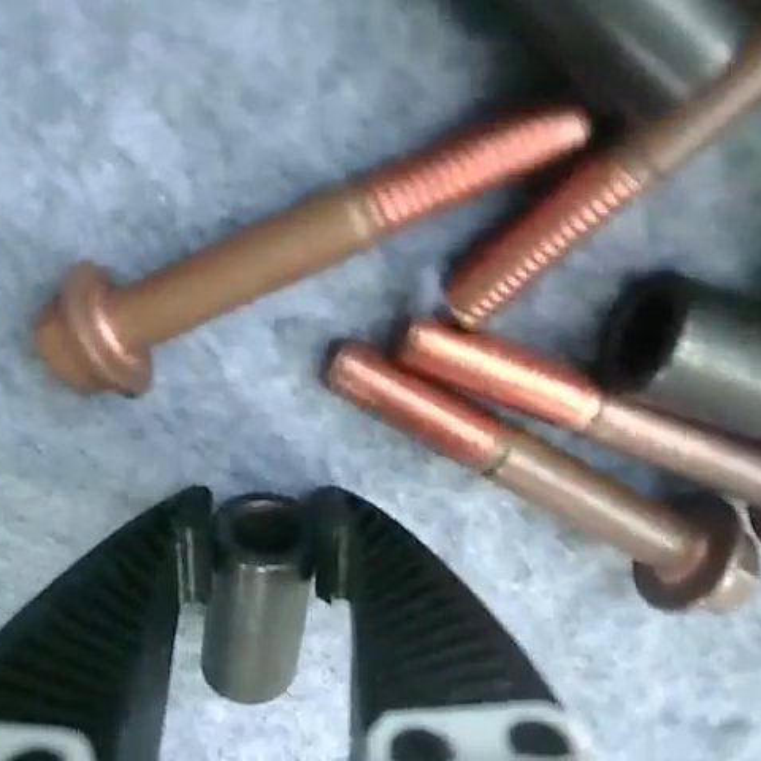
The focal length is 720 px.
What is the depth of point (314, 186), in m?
0.10
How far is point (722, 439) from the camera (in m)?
0.12
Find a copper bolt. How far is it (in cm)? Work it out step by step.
Pixel: (695, 555)
Opposite edges: (386, 421), (756, 583)
Apparent size = √((756 - 386)² + (583 - 421)²) = 404 px
Physical size ≈ 6.8 cm
Depth = focal length × physical size / apparent size = 720 × 6.8 / 404 = 12.1 cm
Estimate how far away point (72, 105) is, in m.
0.10
